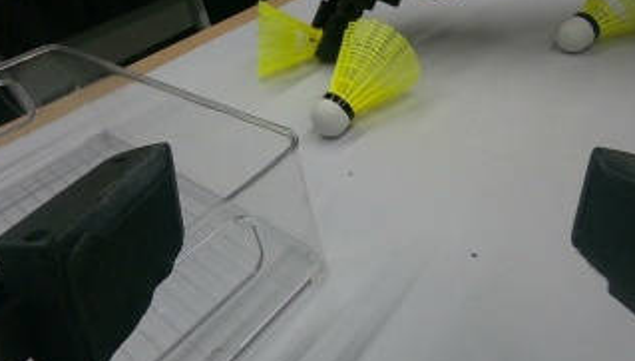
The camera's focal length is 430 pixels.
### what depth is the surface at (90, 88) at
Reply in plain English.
The distance between the lens and the surface at (90, 88) is 317mm.

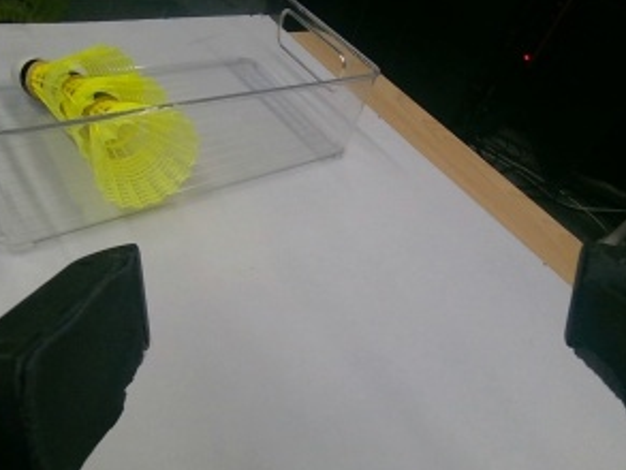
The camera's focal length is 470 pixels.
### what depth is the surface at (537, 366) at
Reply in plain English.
The distance between the lens and the surface at (537, 366) is 293mm.

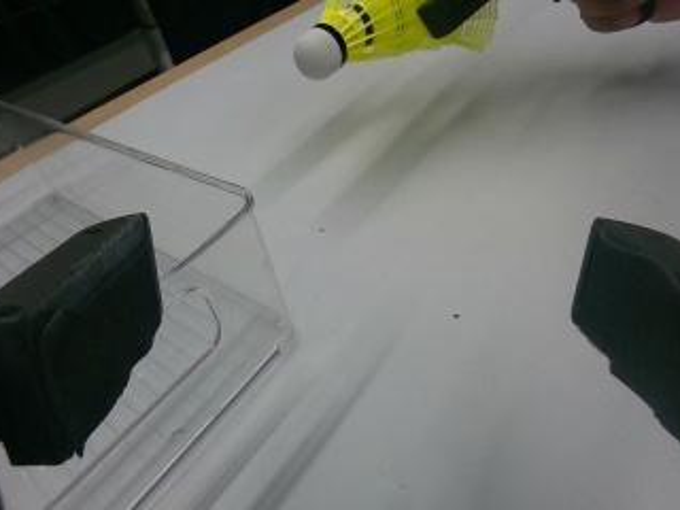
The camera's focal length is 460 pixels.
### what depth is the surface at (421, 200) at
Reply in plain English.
The distance between the lens and the surface at (421, 200) is 270mm.

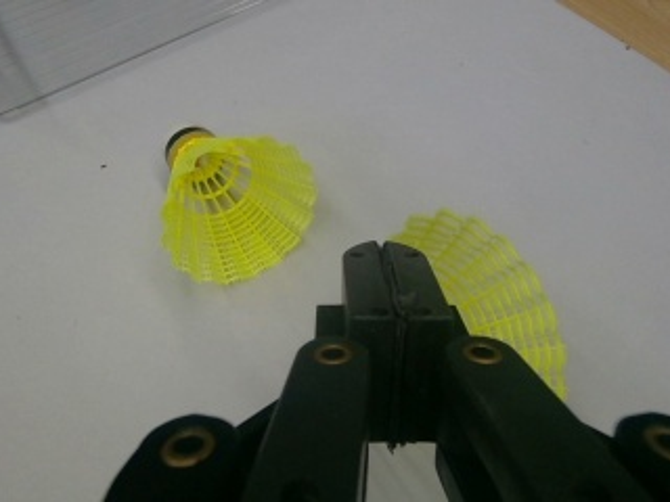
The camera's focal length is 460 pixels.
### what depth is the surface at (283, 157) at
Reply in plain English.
The distance between the lens and the surface at (283, 157) is 193mm.

